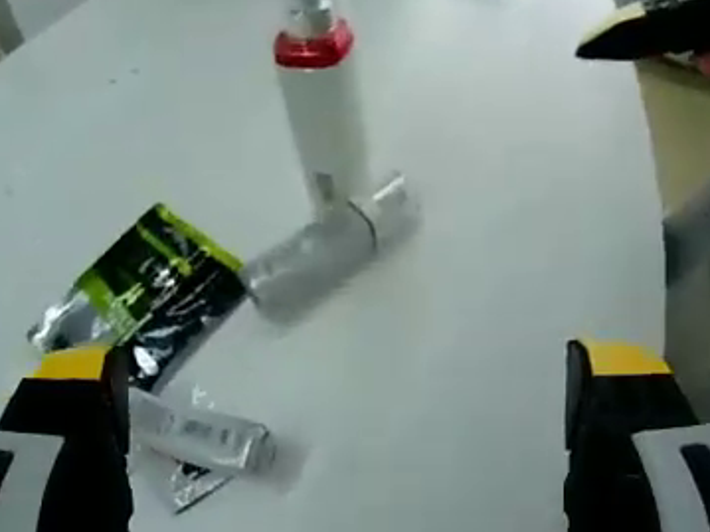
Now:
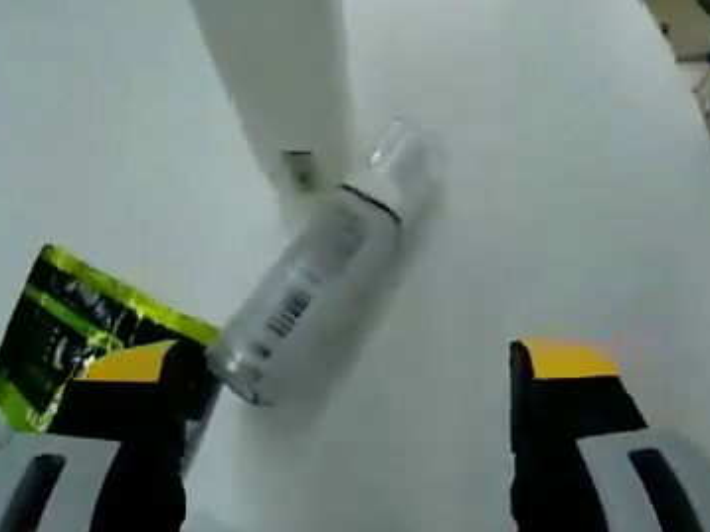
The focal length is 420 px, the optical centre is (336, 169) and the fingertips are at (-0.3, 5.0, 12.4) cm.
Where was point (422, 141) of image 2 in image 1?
[405, 189]
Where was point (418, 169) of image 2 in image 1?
[397, 206]
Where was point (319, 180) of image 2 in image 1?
[335, 195]
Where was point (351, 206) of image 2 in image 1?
[349, 214]
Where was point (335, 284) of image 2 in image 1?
[325, 252]
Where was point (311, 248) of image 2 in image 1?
[321, 232]
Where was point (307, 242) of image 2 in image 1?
[320, 228]
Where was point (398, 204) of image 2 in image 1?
[377, 222]
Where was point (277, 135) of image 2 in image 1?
[315, 164]
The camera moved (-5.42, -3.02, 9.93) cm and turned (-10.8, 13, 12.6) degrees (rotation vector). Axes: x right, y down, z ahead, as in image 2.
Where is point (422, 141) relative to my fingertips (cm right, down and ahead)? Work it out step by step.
In image 1: (405, 189)
Lens distortion: small
Corrected for the turn = (405, 189) rotated by (10.8, -13, -12.6) degrees = (304, 105)
Disparity in x = 304 − 422 = -118 px
Pixels from centre = 304 − 336 = -32 px
Depth = (focal length × move right − pixels from centre × move ahead) ÷ disparity = (420 × (-5.42) − (-32) × 9.93) ÷ (-118) = (-2276.4 − (-317.76)) ÷ (-118) = -1958.64 ÷ (-118) = 16.6 cm
Right of the camera = (x − centre x) × depth ÷ focal length = (422 − 336) × 16.6 ÷ 420 = 3.4 cm
Down from the camera = (y − centre y) × depth ÷ focal length = (141 − 169) × 16.6 ÷ 420 = -1.1 cm
Offset = (right, down, depth) − fingertips = (3.4, -1.1, 16.6) − (-0.3, 5.0, 12.4) = (3.7, -6.1, 4.2) cm
Would closing now pinch that exact spot? no
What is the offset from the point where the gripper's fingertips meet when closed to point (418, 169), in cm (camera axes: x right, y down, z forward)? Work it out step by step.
In image 1: (397, 206)
Lens distortion: small
Corrected for the turn = (397, 206) rotated by (10.8, -13, -12.6) degrees = (300, 123)
Disparity in x = 300 − 418 = -118 px
Pixels from centre = 300 − 336 = -36 px
Depth = (focal length × move right − pixels from centre × move ahead) ÷ disparity = (420 × (-5.42) − (-36) × 9.93) ÷ (-118) = (-2276.4 − (-357.48)) ÷ (-118) = -1918.92 ÷ (-118) = 16.3 cm
Right of the camera = (x − centre x) × depth ÷ focal length = (418 − 336) × 16.3 ÷ 420 = 3.2 cm
Down from the camera = (y − centre y) × depth ÷ focal length = (169 − 169) × 16.3 ÷ 420 = 0.0 cm
Offset = (right, down, depth) − fingertips = (3.2, 0.0, 16.3) − (-0.3, 5.0, 12.4) = (3.5, -5.0, 3.9) cm
Would closing now pinch that exact spot? no
